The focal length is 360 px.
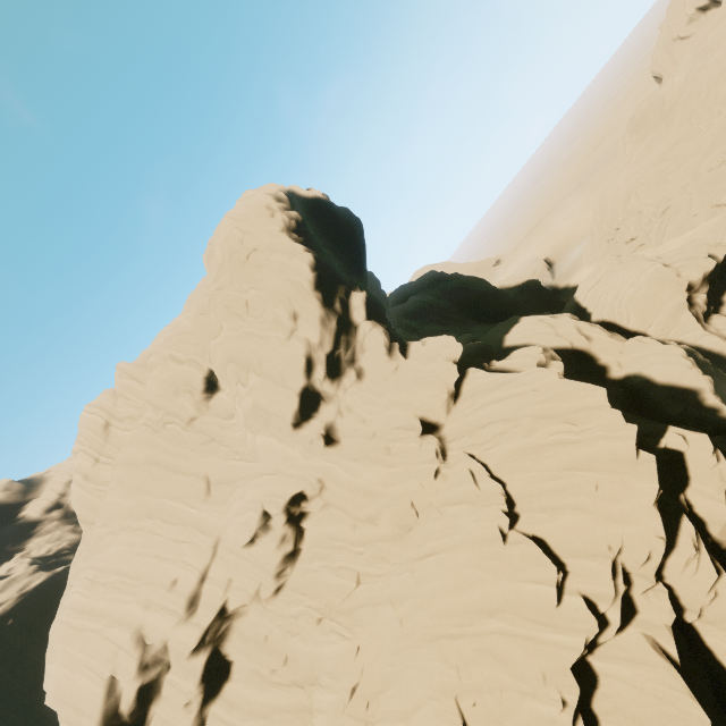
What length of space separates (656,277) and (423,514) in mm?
30545

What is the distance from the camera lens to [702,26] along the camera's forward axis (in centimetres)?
5441

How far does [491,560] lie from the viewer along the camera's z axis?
15.8 meters

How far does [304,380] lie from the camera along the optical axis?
2316 cm

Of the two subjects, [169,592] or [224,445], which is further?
[224,445]

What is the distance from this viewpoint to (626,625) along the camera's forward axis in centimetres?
1386

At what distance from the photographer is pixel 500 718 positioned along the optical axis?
535 inches

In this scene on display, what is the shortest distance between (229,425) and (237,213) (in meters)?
15.7

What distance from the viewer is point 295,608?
22.4 meters

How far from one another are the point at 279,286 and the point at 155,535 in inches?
772

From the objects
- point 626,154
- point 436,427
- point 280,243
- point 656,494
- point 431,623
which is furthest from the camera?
point 626,154

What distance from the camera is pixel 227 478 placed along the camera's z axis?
26281 millimetres

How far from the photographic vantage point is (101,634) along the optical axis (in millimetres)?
22312

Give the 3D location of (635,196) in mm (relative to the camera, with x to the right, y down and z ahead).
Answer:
(39927, -24321, 53125)

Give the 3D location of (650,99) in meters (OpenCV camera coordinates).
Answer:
(42.11, -38.62, 53.16)

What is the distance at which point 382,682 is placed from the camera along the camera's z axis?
1761cm

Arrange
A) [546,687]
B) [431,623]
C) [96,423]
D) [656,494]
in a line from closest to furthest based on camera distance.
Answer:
1. [546,687]
2. [656,494]
3. [431,623]
4. [96,423]

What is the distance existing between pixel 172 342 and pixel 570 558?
29918 mm

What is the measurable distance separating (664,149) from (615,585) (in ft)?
207

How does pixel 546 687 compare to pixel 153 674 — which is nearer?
pixel 546 687

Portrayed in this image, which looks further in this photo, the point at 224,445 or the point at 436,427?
the point at 224,445

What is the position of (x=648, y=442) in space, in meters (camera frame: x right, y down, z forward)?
(13.04, 3.66, 16.59)

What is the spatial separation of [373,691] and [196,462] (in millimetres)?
18720
